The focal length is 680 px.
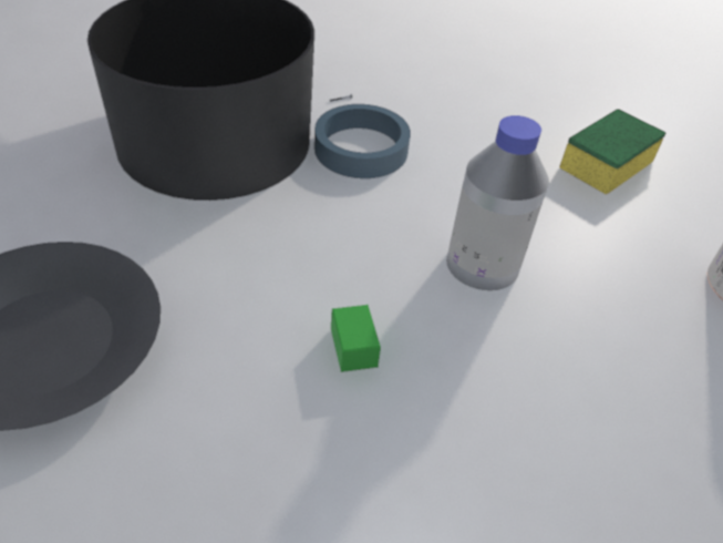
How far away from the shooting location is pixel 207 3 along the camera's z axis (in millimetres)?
683

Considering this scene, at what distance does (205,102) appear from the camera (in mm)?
544

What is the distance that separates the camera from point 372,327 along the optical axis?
1.610 ft

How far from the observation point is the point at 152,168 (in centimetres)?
60.1

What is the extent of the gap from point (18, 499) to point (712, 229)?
0.60 metres

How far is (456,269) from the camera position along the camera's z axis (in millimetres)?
562

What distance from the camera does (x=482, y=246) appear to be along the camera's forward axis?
0.53 meters

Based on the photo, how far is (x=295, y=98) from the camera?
1.955 feet

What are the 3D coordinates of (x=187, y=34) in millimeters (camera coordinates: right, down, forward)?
(-180, -244, 699)

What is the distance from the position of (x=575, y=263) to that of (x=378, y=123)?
24.8 centimetres

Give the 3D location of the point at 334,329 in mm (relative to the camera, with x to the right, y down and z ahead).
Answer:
(-20, 42, 497)

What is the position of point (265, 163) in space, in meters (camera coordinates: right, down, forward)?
(-0.087, -0.097, 0.612)

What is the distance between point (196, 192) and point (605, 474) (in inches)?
15.81

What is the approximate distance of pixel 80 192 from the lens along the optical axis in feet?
2.02

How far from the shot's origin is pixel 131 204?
607mm

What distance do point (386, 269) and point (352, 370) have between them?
0.11 m
